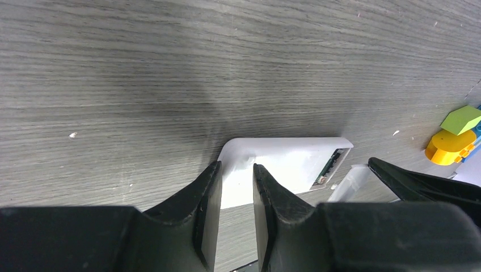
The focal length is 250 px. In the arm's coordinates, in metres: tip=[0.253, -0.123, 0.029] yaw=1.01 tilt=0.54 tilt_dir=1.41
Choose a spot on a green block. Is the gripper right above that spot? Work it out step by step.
Green block: at (461, 120)
Going straight down, the gripper lands at: (230, 161)
Error right in the image ~ 0.348 m
Error up in the image ~ -0.080 m (as if seen from straight overhead; perspective puts the point's pixel above the landing spot)
Image right, in the arm's axes = (cos(yaw), sin(yaw)) = (cos(1.01), sin(1.01)) = (0.532, 0.847)
Image up, in the arm's axes = (-sin(yaw), cos(yaw)) = (-0.847, 0.532)
Move = error right * image right + error up * image up = 0.348 * (0.532, 0.847) + (-0.080) * (-0.847, 0.532) = (0.253, 0.252) m
New position = tip + move = (0.253, -0.123) + (0.253, 0.252) = (0.506, 0.129) m
Distance to move = sqrt(0.253**2 + 0.252**2) = 0.357 m
Lined up (within 0.02 m)? 0.357 >= 0.02, so no
